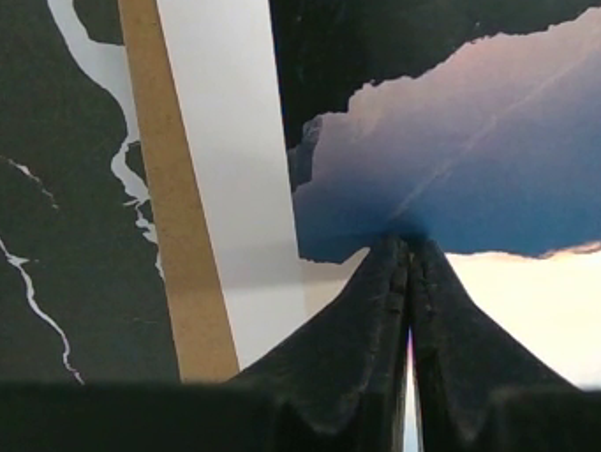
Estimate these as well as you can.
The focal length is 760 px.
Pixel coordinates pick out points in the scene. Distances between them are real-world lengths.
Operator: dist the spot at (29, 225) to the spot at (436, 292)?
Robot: ~0.079 meters.
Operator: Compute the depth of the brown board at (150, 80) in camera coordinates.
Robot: ~0.126 meters.
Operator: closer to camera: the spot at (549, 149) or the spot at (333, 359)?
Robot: The spot at (333, 359).
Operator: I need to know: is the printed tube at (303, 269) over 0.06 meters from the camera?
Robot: No printed tube in view.
